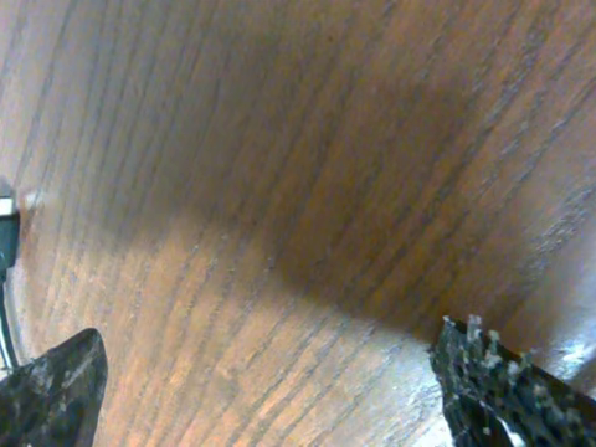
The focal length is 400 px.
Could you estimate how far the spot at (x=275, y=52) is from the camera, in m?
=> I'd say 0.096m.
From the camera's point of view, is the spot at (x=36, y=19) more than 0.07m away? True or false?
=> True
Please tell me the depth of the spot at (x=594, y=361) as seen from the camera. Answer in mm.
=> Roughly 92mm from the viewpoint.
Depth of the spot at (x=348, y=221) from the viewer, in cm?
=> About 10.1cm from the camera.
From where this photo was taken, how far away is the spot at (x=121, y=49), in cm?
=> About 10.8cm from the camera.
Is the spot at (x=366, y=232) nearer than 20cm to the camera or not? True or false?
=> True
